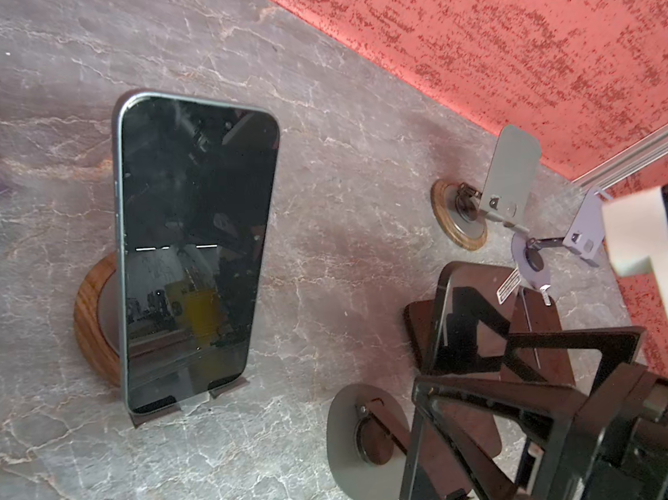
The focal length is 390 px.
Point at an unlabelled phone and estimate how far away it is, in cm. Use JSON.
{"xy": [194, 150], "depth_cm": 15.7}
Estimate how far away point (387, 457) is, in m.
0.299
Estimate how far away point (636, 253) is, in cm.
15.1
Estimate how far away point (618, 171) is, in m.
0.756
